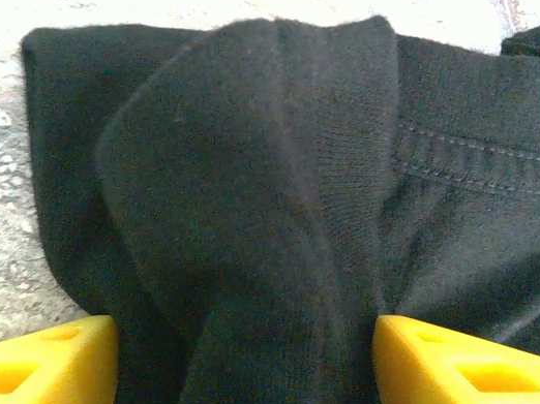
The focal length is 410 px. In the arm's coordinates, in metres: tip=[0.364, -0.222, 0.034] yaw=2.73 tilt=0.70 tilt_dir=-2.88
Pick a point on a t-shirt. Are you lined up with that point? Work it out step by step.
T-shirt: pixel (258, 186)
Where the gripper would land if it went straight down: (246, 339)
Gap right in the picture ≈ -0.011 m, ignoring height (the point only appears right of the landing spot because of the viewpoint)
Gap up in the picture ≈ 0.036 m
Picture right, in the arm's axes = (cos(yaw), sin(yaw)) = (cos(2.73), sin(2.73)) = (-0.916, 0.400)
Picture up, in the arm's axes = (-sin(yaw), cos(yaw)) = (-0.400, -0.916)
Move = gap right * picture right + gap up * picture up = -0.011 * (-0.916, 0.400) + 0.036 * (-0.400, -0.916) = (-0.004, -0.037) m
New position = tip + move = (0.364, -0.222) + (-0.004, -0.037) = (0.360, -0.259) m
Length of the move = sqrt((-0.004)^2 + (-0.037)^2) = 0.037 m
Lined up (within 0.02 m)? 0.037 >= 0.02, so no
